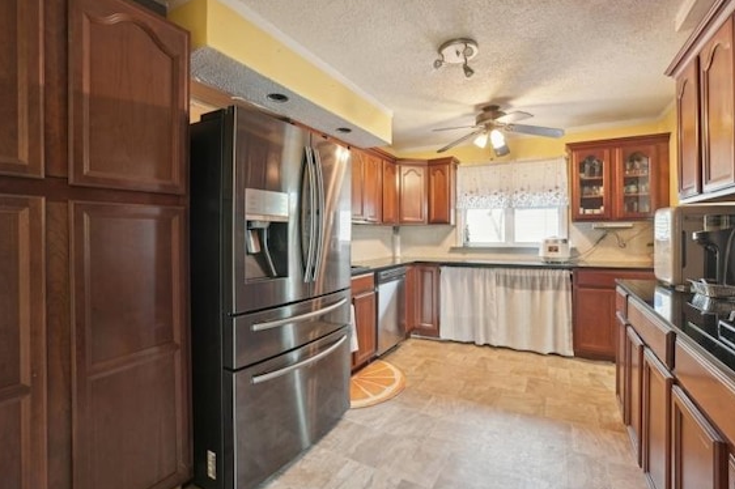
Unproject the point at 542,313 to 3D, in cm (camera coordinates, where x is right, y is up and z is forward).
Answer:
(176, -69, 356)

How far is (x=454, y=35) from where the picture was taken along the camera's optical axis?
2.06 metres

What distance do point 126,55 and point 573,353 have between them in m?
3.98

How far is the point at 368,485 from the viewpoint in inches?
70.7

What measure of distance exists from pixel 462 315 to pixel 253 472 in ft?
8.93

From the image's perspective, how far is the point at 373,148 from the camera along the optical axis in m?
4.03

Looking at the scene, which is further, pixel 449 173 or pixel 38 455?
pixel 449 173

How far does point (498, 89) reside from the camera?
2820 mm

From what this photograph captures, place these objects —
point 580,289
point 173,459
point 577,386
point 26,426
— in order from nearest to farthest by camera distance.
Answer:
point 26,426 < point 173,459 < point 577,386 < point 580,289

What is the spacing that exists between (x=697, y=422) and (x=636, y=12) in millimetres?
1961

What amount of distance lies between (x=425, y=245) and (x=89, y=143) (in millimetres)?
3933

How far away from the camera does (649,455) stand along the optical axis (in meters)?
1.60

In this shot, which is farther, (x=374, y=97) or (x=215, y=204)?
(x=374, y=97)

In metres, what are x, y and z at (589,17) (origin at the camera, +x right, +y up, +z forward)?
(1.20, 1.22, 1.86)

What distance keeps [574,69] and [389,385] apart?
2.75 m

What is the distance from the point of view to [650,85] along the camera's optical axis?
273 centimetres

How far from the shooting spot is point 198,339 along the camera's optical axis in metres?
1.78

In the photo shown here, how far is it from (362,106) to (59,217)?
2.21 m

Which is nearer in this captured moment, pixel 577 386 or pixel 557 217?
pixel 577 386

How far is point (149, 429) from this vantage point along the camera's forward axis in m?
1.59

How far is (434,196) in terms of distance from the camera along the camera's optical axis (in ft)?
14.6

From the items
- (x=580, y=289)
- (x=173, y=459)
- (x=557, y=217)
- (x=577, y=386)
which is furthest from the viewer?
(x=557, y=217)

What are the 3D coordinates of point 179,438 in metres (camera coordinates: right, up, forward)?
(-0.85, -0.88, 1.70)
